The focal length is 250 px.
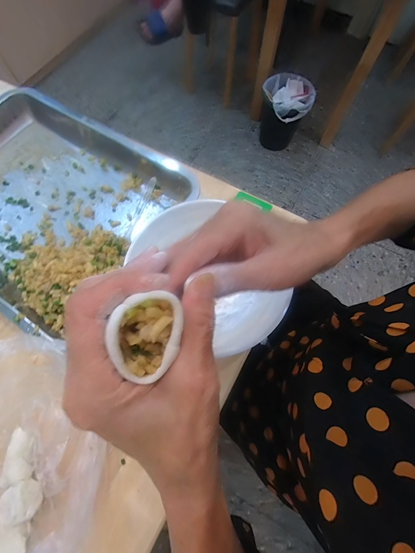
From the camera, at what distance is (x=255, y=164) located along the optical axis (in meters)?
1.36

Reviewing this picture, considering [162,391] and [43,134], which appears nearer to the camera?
[162,391]

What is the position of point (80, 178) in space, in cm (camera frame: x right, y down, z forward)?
(-21.2, -16.3, 42.1)

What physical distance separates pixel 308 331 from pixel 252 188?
3.346 ft

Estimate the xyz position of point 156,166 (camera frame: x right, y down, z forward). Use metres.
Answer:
(-0.078, -0.167, 0.383)

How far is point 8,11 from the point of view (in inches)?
51.54

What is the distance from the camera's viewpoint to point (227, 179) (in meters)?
1.31

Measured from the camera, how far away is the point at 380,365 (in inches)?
8.60

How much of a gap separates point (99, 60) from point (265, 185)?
1.50 m

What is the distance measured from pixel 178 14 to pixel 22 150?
1.11m

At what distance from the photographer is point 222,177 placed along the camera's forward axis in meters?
1.29

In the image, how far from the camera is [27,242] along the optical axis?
0.37 m

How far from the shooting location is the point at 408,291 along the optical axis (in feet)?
0.86

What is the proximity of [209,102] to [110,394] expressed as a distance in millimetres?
1795

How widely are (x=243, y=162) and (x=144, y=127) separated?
1.891 ft

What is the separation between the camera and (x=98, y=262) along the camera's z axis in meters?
0.33

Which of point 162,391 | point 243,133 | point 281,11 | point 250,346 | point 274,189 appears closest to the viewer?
point 162,391

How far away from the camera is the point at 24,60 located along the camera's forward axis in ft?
4.73

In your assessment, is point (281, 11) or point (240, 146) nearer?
point (281, 11)

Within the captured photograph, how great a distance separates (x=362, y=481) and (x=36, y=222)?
19.35 inches

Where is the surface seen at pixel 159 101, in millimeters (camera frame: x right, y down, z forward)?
(-268, -980, 1419)

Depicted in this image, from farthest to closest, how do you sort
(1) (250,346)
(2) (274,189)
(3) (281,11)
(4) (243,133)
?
1. (4) (243,133)
2. (2) (274,189)
3. (3) (281,11)
4. (1) (250,346)

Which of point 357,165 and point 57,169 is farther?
point 357,165
